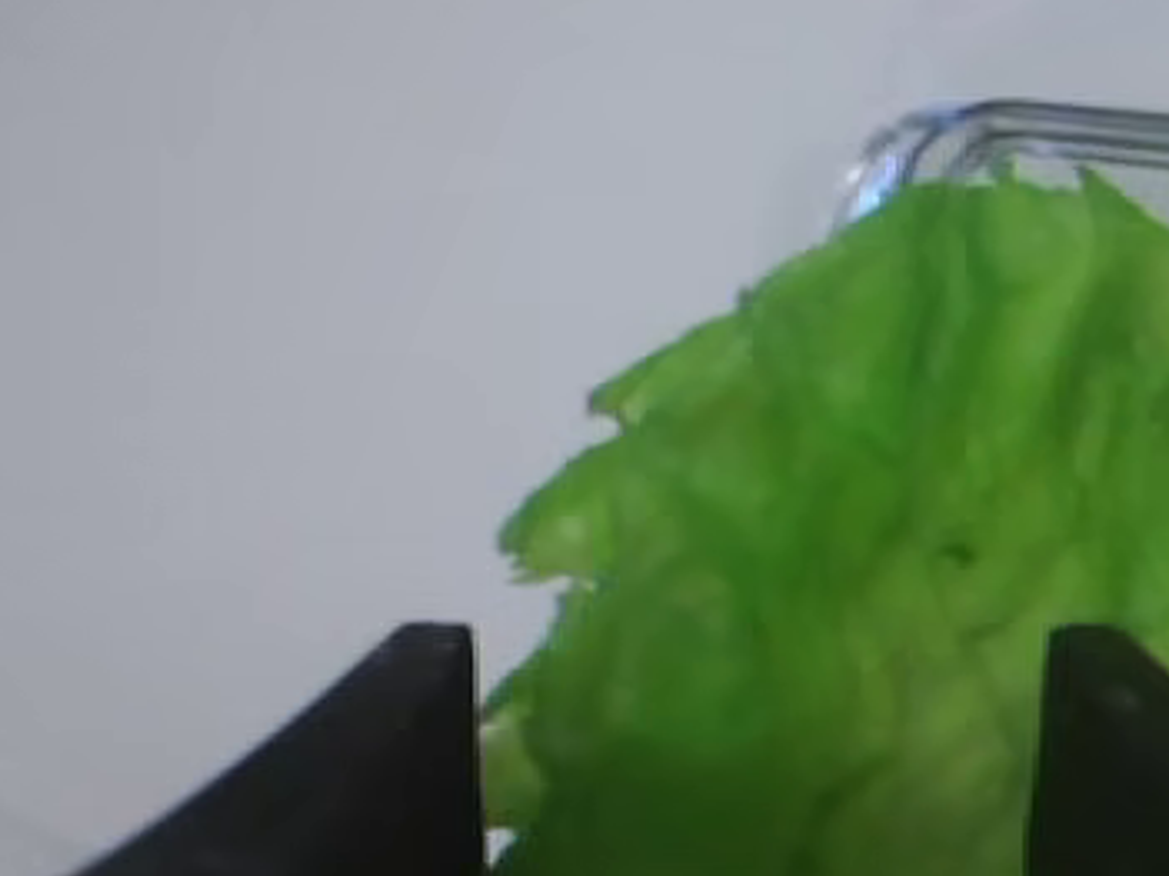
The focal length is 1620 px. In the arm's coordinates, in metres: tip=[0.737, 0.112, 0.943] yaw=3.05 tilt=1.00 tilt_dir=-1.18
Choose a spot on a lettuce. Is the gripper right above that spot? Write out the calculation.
Lettuce: at (1007, 414)
Where the gripper would land: (882, 792)
Error right in the image ≈ 0.012 m
Error up in the image ≈ 0.033 m
Image right, in the arm's axes = (cos(yaw), sin(yaw)) = (cos(3.05), sin(3.05)) = (-0.996, 0.091)
Image up, in the arm's axes = (-sin(yaw), cos(yaw)) = (-0.091, -0.996)
Move = error right × image right + error up × image up = 0.012 × (-0.996, 0.091) + 0.033 × (-0.091, -0.996) = (-0.015, -0.032) m
Target = tip + move = (0.737, 0.112) + (-0.015, -0.032) = (0.722, 0.080) m
Distance to move = √((-0.015)² + (-0.032)²) = 0.035 m
Lined up (within 0.02 m)? 0.035 ≥ 0.02, so no
